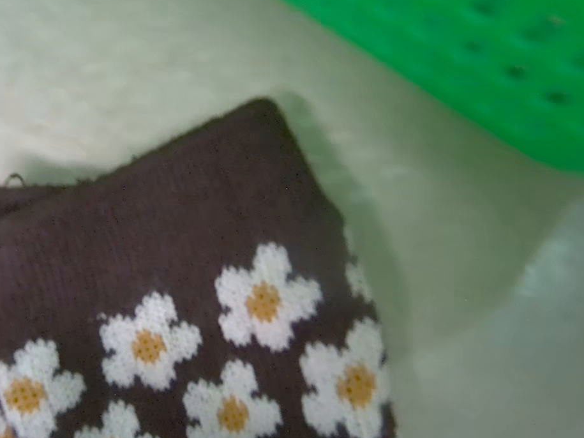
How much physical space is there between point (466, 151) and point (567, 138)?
0.060ft

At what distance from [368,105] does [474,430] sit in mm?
73

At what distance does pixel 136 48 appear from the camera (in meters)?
0.10

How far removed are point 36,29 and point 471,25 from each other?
94mm

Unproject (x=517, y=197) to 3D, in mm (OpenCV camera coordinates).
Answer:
(48, -3, 115)

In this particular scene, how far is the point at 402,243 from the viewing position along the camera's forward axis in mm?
109

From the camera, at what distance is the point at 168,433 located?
8.3 centimetres

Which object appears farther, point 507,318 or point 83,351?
point 507,318

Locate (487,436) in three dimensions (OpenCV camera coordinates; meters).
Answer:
(0.042, 0.046, 0.105)

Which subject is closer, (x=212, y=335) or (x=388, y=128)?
(x=212, y=335)

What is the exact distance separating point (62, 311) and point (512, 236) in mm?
102

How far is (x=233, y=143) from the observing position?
98mm

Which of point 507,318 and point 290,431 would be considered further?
point 507,318

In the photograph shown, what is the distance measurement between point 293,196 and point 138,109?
0.140 feet

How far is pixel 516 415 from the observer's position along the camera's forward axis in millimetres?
107

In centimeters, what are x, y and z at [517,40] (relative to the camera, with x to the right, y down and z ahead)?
(3.4, -2.6, 8.6)

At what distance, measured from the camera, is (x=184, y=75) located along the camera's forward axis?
0.348ft

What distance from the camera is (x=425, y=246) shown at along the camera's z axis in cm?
11.0

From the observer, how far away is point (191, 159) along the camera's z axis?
9.6 cm

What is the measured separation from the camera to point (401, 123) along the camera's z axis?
11.4 cm

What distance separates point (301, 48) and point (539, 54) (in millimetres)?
47
